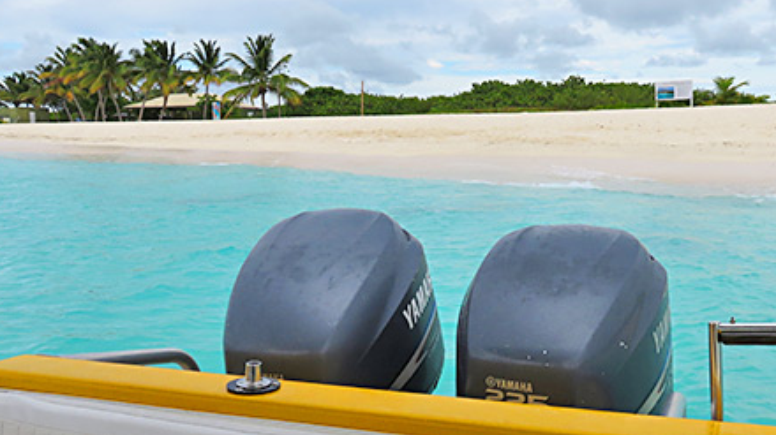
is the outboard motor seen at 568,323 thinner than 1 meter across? yes
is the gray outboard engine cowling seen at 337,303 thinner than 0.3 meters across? no
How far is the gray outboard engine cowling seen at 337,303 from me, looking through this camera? It's about 3.43 meters away.
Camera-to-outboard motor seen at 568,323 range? 3.23 meters, roughly.
